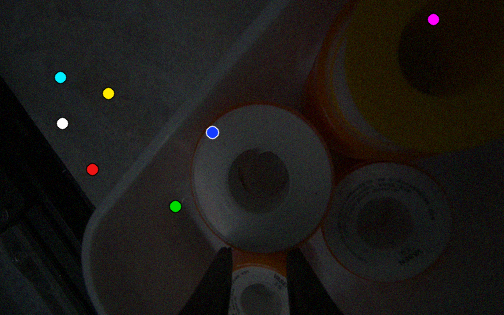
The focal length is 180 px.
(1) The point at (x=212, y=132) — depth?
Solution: 0.079 metres
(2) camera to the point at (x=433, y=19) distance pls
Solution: 0.057 metres
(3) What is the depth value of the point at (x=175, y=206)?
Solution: 0.150 metres
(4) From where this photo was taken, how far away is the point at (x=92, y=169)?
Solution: 0.160 metres
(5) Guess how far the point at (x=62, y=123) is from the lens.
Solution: 0.157 metres
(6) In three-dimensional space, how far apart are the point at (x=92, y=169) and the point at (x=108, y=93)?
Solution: 0.066 metres
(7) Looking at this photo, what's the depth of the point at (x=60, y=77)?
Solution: 0.150 metres
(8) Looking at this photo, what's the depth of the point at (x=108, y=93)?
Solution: 0.146 metres
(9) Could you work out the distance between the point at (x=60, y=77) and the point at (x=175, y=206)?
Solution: 0.141 metres
